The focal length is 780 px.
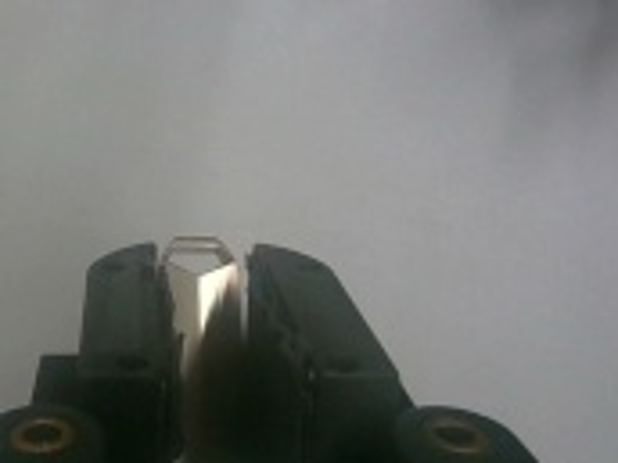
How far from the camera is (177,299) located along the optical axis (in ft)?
0.306

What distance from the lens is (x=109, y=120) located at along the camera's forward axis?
0.822 feet

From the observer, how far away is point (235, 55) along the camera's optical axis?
267 millimetres

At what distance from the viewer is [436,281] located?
0.240m

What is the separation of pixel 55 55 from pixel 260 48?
69 mm

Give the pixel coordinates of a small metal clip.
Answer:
(206, 378)

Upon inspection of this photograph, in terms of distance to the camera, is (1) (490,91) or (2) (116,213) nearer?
(2) (116,213)

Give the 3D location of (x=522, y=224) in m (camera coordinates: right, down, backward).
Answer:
(0.061, -0.001, -0.252)

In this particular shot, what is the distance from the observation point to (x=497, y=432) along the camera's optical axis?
0.250 feet

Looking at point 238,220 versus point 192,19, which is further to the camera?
point 192,19

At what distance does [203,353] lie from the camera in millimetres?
92

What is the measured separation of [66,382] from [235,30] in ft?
0.679

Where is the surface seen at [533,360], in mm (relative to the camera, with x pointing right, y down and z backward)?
(60, 37, -234)

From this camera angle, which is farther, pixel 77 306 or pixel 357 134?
pixel 357 134

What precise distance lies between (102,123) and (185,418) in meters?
0.178

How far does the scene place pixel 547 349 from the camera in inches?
9.28

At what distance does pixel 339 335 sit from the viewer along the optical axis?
0.281ft

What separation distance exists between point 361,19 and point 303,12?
0.063ft
